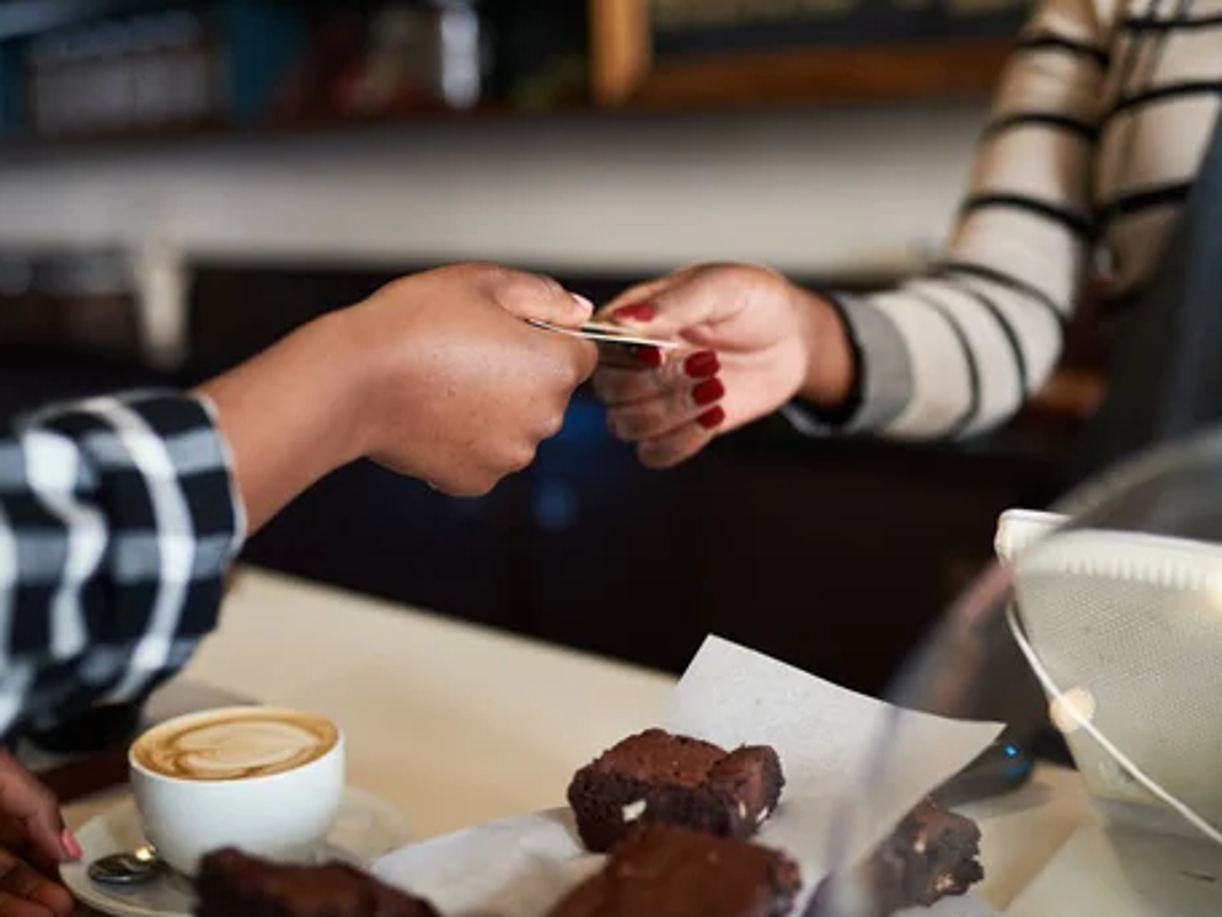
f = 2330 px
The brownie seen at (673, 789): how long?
8.2 centimetres

